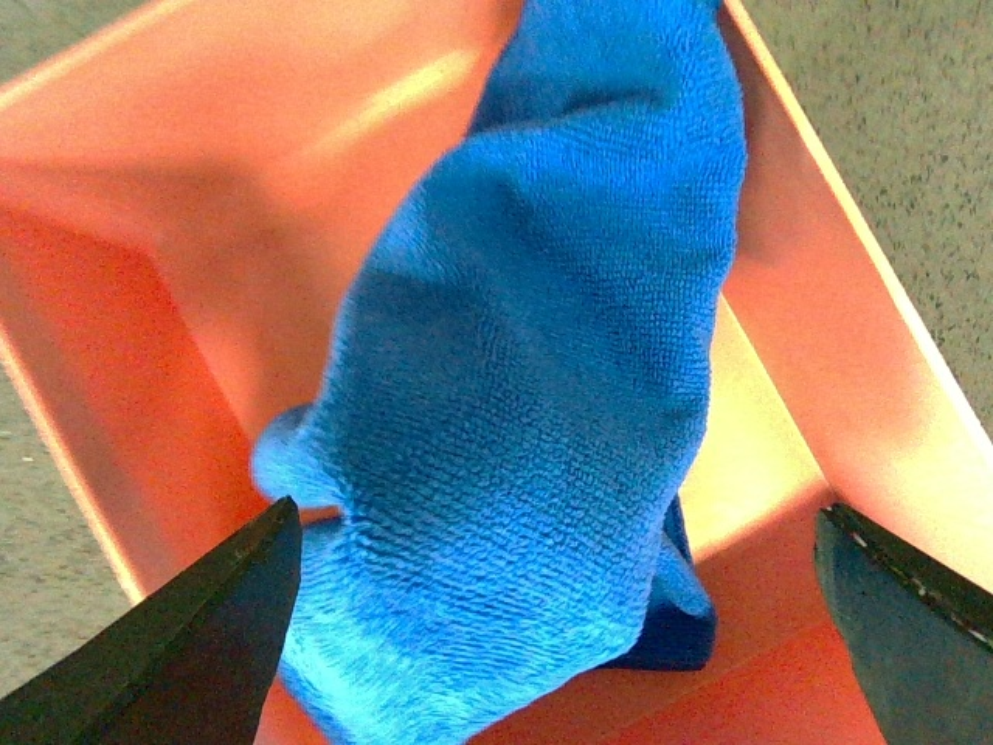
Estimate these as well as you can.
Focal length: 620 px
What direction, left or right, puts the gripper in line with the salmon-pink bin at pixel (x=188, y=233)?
left
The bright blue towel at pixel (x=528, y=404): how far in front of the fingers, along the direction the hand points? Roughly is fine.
6 cm
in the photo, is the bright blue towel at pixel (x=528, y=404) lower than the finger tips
nope
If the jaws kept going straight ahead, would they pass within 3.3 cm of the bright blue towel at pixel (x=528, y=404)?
yep
